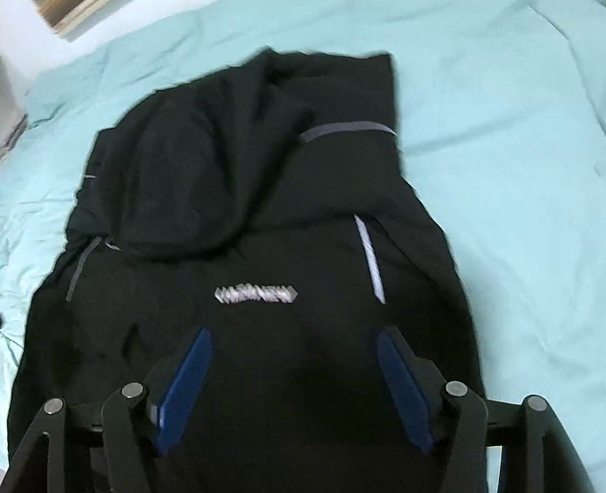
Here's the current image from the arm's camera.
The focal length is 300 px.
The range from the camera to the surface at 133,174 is 11 in.
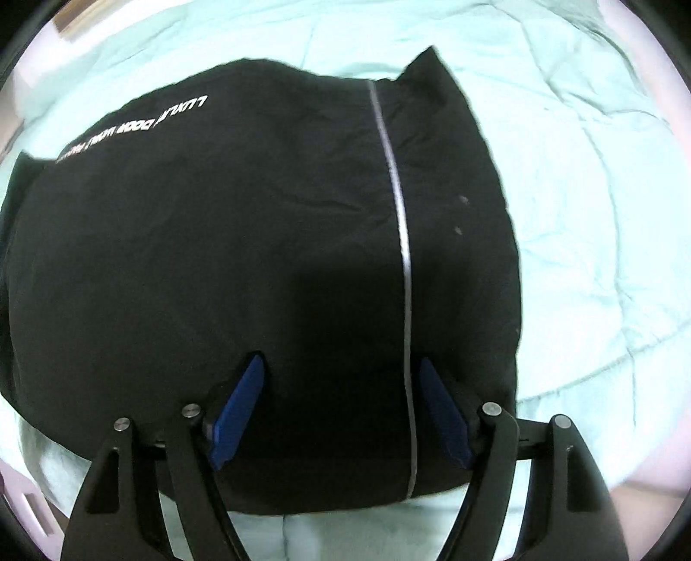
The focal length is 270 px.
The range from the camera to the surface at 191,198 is 5 in.
